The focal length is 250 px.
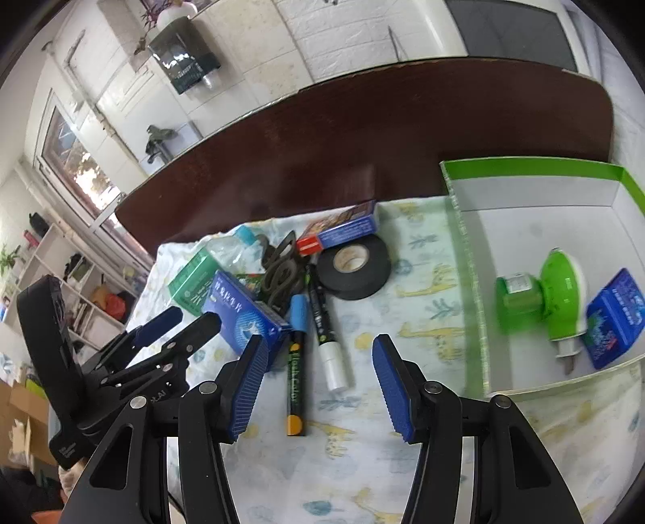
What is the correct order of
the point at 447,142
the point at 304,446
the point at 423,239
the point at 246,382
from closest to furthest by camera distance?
the point at 246,382, the point at 304,446, the point at 447,142, the point at 423,239

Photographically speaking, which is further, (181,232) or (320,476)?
(181,232)

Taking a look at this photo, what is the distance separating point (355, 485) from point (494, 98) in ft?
1.111

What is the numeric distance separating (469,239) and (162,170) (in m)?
0.402

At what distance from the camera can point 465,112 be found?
0.525ft

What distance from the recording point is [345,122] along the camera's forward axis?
20.2cm

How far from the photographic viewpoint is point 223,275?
0.820 feet

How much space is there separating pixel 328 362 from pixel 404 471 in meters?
0.108

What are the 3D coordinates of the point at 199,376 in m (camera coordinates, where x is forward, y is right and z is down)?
(0.249, -0.142, 0.118)

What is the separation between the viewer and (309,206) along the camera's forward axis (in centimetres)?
29.9

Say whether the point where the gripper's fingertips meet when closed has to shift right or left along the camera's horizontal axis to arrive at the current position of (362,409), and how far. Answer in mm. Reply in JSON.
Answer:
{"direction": "right", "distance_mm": 31}

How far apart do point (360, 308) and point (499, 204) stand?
0.635 feet

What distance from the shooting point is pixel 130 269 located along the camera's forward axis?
5.939 feet

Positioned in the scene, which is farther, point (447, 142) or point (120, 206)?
point (120, 206)

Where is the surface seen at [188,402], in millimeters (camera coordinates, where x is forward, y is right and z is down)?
(62, -41, 39)

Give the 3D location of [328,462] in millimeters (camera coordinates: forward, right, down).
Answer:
(153, 6, 144)

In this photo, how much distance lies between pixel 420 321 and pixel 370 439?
10.6 cm

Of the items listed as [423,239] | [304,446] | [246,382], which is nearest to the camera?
[246,382]

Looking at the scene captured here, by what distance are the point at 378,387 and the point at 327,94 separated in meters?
0.255

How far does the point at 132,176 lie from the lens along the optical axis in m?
0.902

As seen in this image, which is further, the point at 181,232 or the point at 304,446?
the point at 181,232

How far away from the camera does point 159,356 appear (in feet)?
0.430

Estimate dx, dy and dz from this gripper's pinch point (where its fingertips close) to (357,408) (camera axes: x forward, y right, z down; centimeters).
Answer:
(4.4, 2.8, 6.7)

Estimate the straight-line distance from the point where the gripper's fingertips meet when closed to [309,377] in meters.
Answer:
0.092

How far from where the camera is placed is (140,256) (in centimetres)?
180.5

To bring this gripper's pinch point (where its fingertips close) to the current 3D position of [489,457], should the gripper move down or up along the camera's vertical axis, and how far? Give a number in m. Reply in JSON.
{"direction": "down", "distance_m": 0.020}

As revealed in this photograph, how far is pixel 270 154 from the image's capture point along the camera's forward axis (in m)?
0.246
